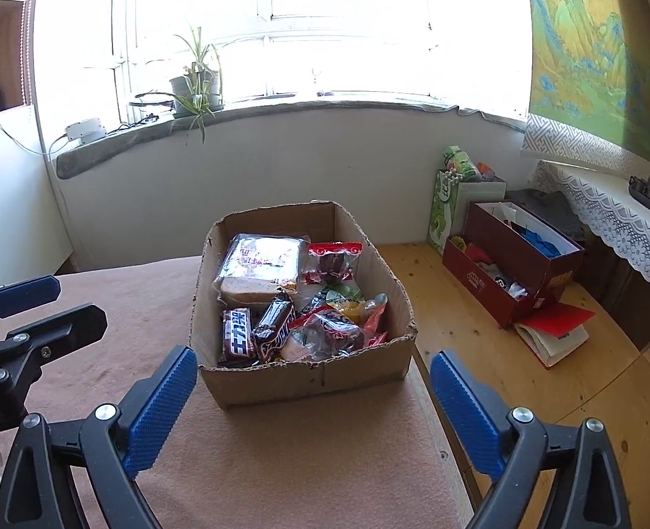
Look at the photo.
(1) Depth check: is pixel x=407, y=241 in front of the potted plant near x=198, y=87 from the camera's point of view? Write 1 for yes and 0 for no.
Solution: 0
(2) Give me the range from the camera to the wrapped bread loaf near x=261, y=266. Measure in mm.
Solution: 314 millimetres from the camera.
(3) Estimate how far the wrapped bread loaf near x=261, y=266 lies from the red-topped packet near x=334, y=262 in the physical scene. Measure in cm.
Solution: I get 7.8 centimetres.
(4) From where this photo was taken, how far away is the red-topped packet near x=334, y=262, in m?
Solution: 0.314 metres, roughly.
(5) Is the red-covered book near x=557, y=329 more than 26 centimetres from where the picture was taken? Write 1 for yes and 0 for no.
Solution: 1
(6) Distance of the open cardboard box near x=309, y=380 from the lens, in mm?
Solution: Close to 202 millimetres.
